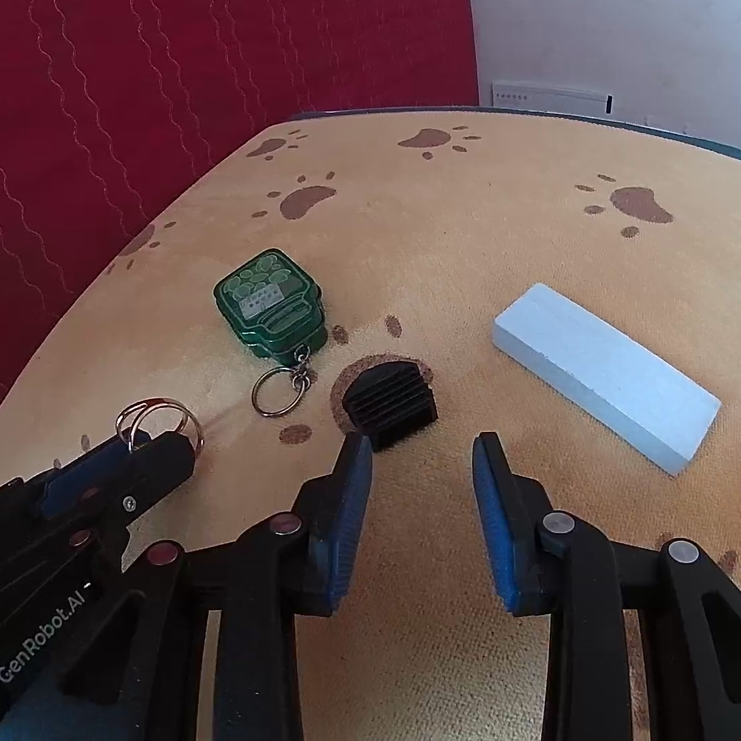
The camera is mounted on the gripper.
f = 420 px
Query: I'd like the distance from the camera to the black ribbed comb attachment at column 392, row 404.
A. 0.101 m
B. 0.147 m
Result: B. 0.147 m
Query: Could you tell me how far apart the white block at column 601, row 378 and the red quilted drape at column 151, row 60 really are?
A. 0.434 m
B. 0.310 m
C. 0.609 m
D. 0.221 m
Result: A. 0.434 m
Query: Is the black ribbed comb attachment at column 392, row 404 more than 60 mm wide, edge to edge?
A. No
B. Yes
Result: A. No
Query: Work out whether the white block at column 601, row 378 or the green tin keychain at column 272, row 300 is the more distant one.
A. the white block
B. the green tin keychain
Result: B. the green tin keychain
